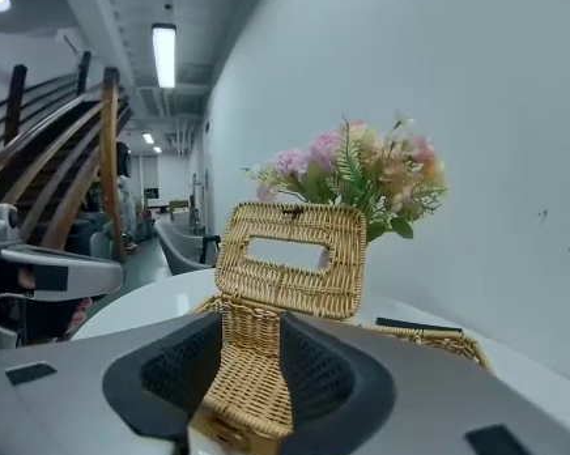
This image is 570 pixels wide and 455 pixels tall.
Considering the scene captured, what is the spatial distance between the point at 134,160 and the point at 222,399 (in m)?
4.194

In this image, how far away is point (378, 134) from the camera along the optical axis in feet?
0.743

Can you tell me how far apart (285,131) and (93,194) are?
8.472ft

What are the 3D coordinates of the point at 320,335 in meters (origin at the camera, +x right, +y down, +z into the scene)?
(0.017, 0.047, 0.082)

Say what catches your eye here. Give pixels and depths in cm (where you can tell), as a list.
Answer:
- box (250, 382): 19.5 cm
- lid (292, 259)

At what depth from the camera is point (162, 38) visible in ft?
3.722

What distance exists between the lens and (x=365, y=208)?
250 mm

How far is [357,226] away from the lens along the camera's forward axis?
233mm

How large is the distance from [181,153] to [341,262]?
4.132 m

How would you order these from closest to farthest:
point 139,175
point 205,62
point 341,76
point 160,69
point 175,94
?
point 341,76 → point 160,69 → point 205,62 → point 175,94 → point 139,175

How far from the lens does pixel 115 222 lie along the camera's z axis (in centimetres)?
187.0

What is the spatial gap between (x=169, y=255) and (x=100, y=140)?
81.33 inches

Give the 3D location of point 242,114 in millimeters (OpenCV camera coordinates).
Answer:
(-288, -824, 1285)

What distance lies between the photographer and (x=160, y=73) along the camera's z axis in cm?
169.3

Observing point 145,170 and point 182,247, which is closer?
point 182,247

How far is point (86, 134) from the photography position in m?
1.176

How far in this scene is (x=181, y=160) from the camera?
135.31 inches

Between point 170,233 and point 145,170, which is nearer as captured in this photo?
point 170,233
